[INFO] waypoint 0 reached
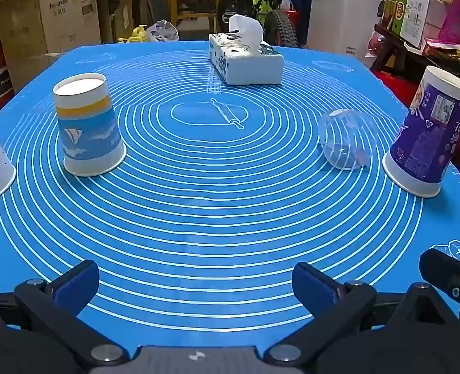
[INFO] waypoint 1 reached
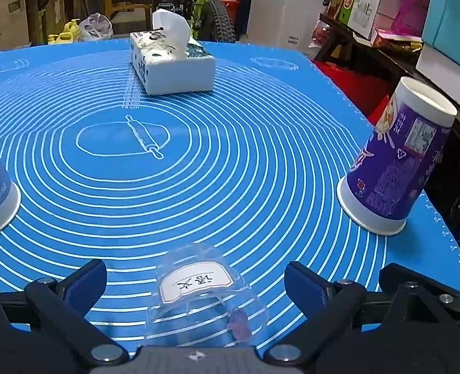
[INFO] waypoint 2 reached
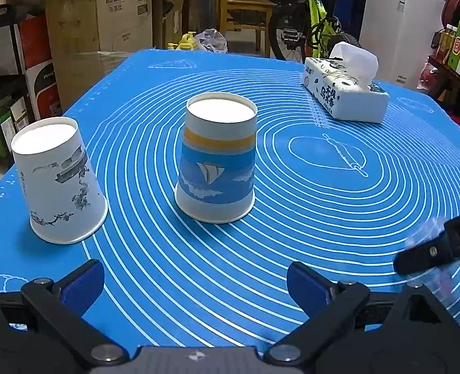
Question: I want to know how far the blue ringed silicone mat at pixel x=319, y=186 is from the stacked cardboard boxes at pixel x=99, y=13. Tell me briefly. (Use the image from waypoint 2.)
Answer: 868 millimeters

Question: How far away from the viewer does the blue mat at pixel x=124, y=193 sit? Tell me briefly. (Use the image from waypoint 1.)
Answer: About 230 millimeters from the camera.

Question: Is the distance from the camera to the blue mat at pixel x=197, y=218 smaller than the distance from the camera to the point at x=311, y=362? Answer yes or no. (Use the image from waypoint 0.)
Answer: no

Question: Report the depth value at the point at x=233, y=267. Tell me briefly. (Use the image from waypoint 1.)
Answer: It's roughly 200 millimeters from the lens.

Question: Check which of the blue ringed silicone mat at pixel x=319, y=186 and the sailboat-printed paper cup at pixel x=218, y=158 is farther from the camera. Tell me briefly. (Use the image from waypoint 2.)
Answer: The blue ringed silicone mat, I'd say.

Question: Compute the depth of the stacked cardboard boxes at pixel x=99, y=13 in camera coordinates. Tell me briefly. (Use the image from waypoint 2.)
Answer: Roughly 766 millimeters from the viewpoint.

